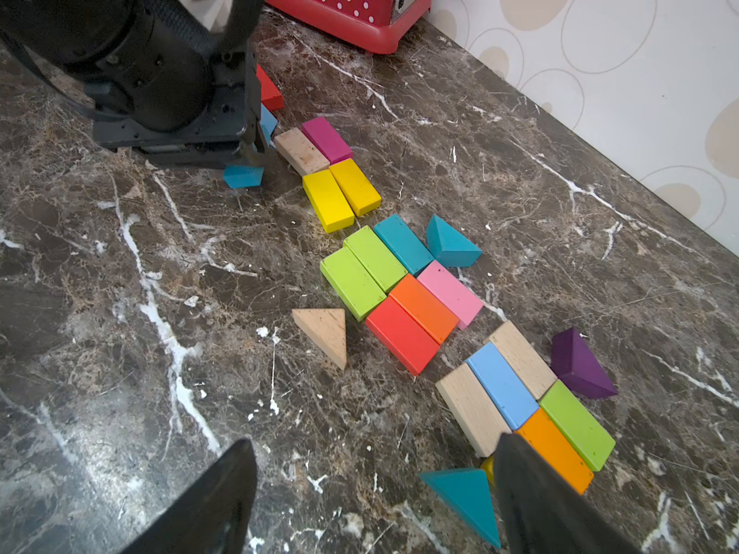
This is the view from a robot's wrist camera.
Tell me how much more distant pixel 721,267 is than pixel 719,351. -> 5.4 centimeters.
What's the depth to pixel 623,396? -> 27.9 centimeters.
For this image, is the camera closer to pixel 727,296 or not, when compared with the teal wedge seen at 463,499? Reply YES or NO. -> NO.
